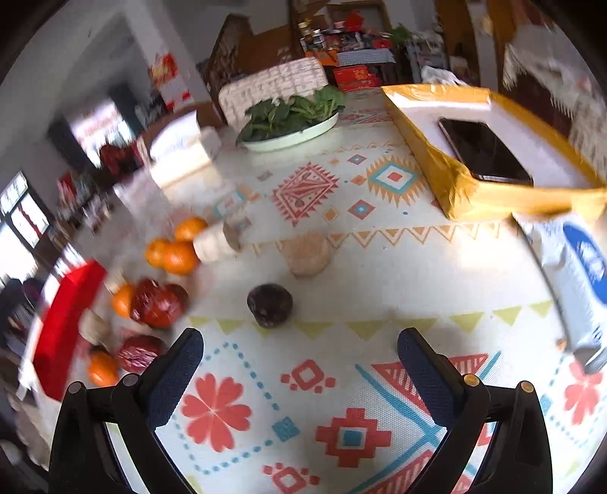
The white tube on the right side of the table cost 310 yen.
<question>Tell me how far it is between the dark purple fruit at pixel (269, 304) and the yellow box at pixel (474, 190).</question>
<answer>It's about 148 mm.</answer>
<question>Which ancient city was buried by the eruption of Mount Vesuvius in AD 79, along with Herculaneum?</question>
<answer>Pompeii was buried by that eruption.</answer>
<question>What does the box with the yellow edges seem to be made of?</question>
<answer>It looks like cardboard with yellow tape or wrapping around its edges.</answer>
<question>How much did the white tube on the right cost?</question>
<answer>The white tube cost 310 yen.</answer>
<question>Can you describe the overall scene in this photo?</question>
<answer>A two-fingered gripper reaches over a table covered with a colourful patterned cloth. Small orange and dark red fruits sit on the left, with a dish of green leaves further back and a phone in a yellow-edged box on the right. Behind the table is a cluttered room with bright windows on the left.</answer>
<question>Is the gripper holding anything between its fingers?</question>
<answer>No, it is empty.</answer>
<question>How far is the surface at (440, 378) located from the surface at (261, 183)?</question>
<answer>Straight line: 261 mm.</answer>
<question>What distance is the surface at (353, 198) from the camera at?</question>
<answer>It's about 196 mm away.</answer>
